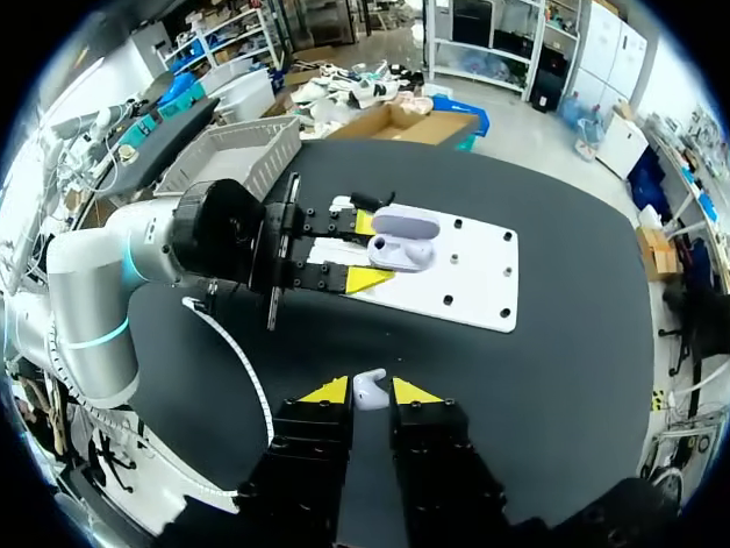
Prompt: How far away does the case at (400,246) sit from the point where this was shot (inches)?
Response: 6.7 in

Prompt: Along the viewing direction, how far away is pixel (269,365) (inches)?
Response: 11.7 in

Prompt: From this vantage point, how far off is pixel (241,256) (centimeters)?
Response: 16.7 cm

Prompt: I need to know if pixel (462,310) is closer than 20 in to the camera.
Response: yes

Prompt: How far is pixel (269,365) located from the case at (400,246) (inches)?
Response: 9.7 in

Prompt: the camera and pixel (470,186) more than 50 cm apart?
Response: no

